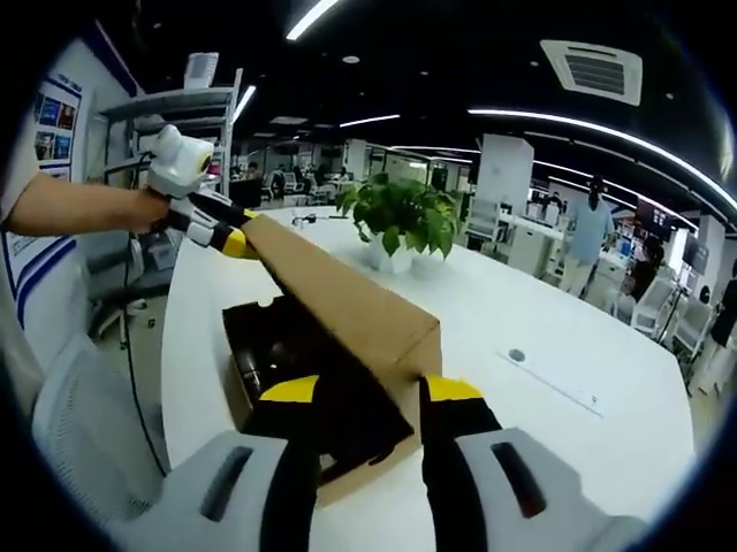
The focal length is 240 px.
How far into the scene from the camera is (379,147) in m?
5.776

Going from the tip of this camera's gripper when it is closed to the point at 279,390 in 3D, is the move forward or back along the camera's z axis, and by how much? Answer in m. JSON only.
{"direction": "back", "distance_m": 0.039}

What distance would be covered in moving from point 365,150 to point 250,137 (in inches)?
124.91

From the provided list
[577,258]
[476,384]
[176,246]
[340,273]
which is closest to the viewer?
[340,273]

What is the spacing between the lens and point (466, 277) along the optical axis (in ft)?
2.532

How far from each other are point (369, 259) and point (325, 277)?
682 mm

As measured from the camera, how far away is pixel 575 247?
1.846 metres

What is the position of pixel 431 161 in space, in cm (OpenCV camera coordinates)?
(155.3, -279.3, 555.5)

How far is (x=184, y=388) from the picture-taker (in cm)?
25.8

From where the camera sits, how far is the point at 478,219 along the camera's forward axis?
3086 mm

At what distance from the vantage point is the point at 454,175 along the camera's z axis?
5612 mm

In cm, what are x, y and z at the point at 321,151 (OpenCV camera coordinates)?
(-130.2, -329.4, 595.4)

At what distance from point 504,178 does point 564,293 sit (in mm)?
5059

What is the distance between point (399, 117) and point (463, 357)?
230.42 inches

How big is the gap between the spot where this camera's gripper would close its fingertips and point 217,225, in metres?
0.230

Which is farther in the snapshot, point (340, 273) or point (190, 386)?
point (190, 386)

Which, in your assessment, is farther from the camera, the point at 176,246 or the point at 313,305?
the point at 176,246

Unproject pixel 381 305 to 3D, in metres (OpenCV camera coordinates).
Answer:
(0.007, 0.018, 0.134)

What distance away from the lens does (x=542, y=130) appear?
3.307 metres

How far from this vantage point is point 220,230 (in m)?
0.224

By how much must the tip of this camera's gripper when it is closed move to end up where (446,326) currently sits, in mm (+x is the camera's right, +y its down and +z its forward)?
(155, 63, 375)

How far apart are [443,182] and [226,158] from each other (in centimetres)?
506.8

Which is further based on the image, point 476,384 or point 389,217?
point 389,217

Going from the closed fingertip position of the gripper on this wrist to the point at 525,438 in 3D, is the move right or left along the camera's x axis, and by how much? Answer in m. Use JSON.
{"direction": "right", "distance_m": 0.035}

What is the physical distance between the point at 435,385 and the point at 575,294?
2.883 metres

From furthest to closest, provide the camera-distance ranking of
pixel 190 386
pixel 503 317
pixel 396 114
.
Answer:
pixel 396 114
pixel 503 317
pixel 190 386

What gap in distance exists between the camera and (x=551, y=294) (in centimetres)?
69.5
